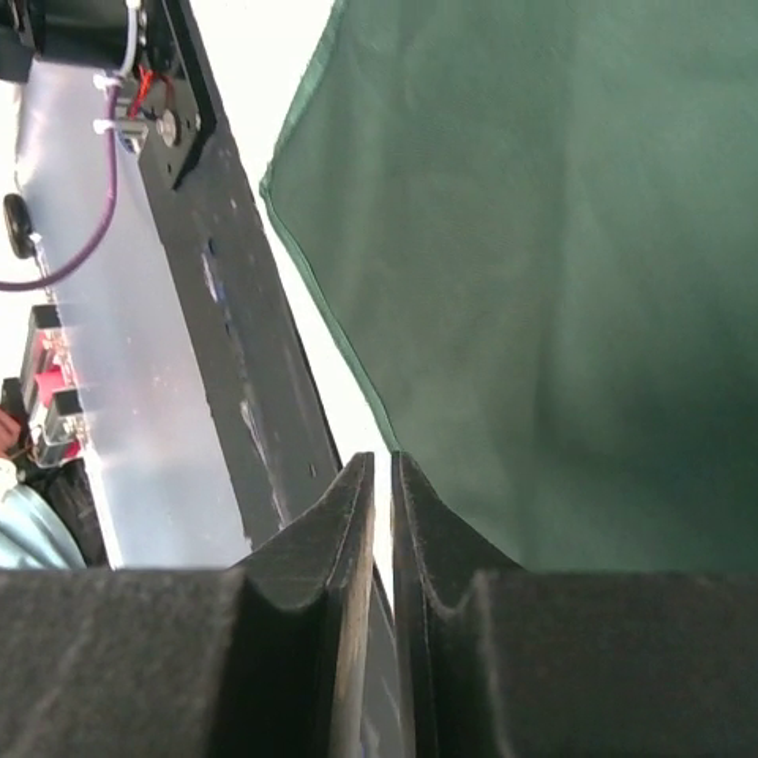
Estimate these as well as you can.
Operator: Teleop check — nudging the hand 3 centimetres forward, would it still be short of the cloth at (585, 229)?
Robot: yes
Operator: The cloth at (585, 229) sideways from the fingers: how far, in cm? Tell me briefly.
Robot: Something like 5.3 centimetres right.
